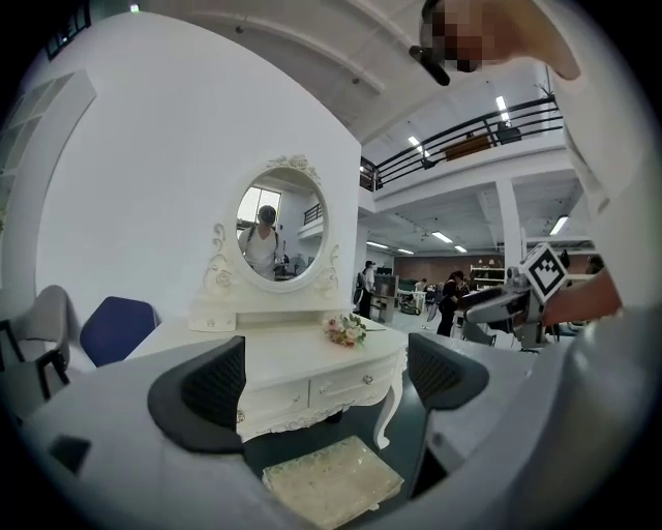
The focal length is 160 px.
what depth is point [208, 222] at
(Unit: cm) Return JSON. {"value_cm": 54.9}
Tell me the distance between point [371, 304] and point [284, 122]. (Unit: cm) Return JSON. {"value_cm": 463.2}
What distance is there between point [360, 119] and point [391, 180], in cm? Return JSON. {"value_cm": 298.0}
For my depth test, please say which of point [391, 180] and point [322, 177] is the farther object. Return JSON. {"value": "point [391, 180]"}
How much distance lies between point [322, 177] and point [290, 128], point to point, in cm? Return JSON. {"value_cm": 35.2}
